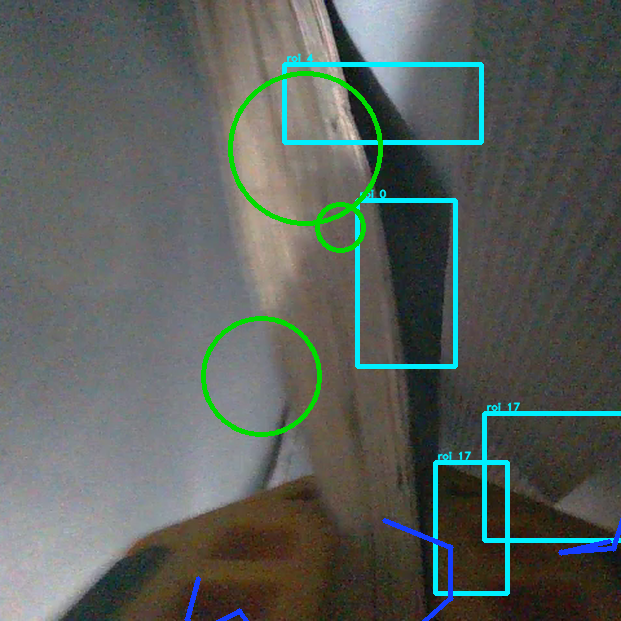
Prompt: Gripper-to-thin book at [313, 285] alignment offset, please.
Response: left by 0.01 m, then up by 0.04 m

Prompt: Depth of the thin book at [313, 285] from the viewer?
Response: 0.09 m

